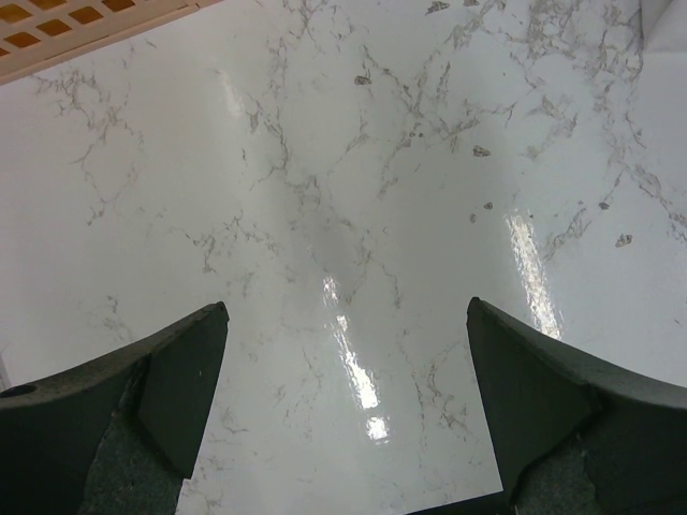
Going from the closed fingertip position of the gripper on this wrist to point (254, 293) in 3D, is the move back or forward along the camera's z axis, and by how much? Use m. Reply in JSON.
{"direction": "forward", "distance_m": 0.125}

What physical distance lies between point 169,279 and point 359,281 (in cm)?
12.5

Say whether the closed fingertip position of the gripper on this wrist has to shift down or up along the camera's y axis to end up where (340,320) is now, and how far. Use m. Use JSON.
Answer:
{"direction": "down", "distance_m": 0.021}

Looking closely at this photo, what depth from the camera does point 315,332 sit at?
0.899 feet

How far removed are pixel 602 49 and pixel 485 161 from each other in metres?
0.095

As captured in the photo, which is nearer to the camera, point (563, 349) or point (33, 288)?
point (563, 349)

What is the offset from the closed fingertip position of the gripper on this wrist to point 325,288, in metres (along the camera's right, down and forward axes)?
(-0.014, 0.000, 0.122)

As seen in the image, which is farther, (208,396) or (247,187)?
(247,187)

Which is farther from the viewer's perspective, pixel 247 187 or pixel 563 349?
pixel 247 187

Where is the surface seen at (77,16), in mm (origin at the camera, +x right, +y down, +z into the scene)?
(-156, -139, 238)

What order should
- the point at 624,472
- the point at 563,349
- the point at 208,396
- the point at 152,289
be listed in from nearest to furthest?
1. the point at 624,472
2. the point at 563,349
3. the point at 208,396
4. the point at 152,289

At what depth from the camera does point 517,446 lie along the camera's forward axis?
0.105 m

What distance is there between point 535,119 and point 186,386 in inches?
9.63

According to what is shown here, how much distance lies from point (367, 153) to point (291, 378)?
153 millimetres

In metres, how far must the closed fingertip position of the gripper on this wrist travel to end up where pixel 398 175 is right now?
0.138

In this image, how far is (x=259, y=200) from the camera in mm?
269

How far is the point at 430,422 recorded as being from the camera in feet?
0.900

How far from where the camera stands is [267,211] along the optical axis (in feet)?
0.885

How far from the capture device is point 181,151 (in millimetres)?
270

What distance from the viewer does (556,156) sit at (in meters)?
0.257

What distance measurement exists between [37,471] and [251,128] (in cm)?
23.6

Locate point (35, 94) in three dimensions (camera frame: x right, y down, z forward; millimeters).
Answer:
(-205, -107, 272)

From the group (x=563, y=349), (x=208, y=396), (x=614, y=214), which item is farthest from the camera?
(x=614, y=214)

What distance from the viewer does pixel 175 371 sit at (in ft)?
0.346

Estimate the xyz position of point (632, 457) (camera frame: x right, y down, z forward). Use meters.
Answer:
(0.042, 0.030, 0.062)

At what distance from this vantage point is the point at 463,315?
268 mm

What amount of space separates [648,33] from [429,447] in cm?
28.9
